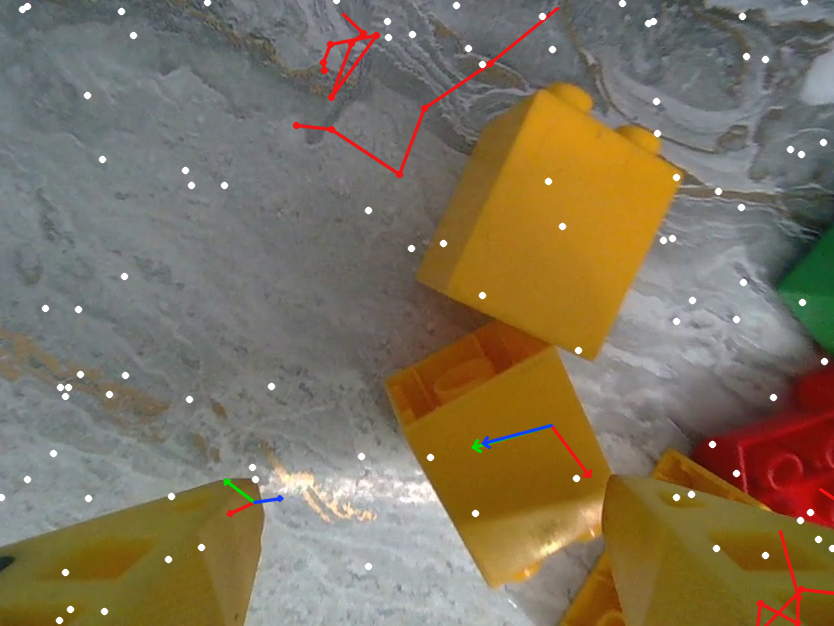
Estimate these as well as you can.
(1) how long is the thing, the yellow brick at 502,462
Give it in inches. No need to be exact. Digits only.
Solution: 2
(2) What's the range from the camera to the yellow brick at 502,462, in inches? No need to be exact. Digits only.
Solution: 4
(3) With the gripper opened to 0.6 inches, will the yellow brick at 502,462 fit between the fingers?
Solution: Nope.
